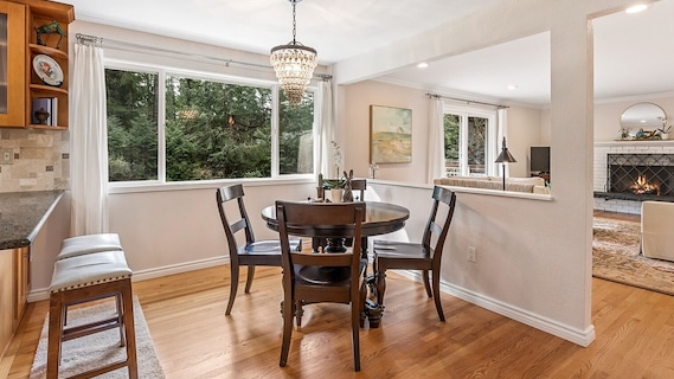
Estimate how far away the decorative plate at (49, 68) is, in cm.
287.2
